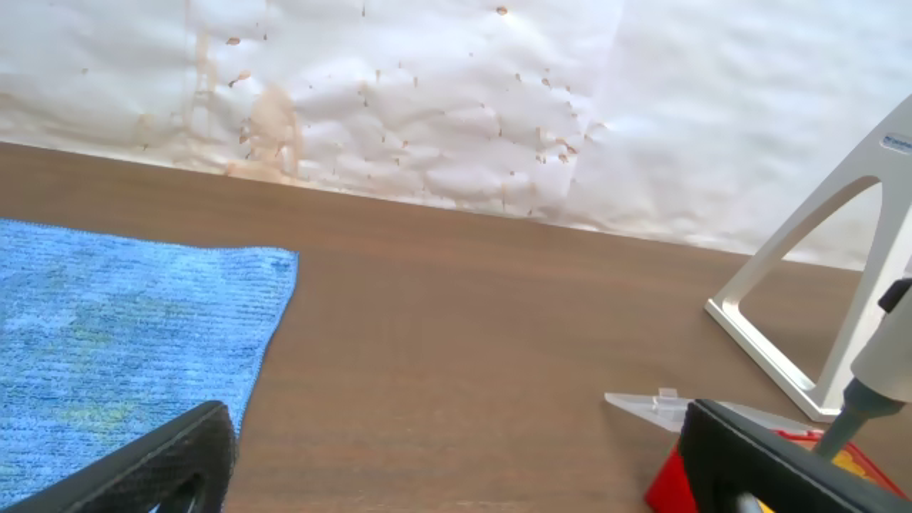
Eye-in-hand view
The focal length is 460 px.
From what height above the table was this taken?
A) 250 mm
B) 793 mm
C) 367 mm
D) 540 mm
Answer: A
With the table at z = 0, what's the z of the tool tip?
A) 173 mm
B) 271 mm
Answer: A
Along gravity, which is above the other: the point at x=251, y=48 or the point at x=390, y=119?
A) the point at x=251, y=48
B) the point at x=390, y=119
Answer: A
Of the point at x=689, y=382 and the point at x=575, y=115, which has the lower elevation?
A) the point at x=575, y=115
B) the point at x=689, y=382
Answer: B
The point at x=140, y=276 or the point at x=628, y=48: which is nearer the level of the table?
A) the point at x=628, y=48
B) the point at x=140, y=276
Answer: B
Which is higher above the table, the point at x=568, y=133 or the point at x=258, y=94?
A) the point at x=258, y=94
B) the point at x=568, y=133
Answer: B
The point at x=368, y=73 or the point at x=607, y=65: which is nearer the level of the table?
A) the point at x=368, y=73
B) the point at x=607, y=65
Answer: A
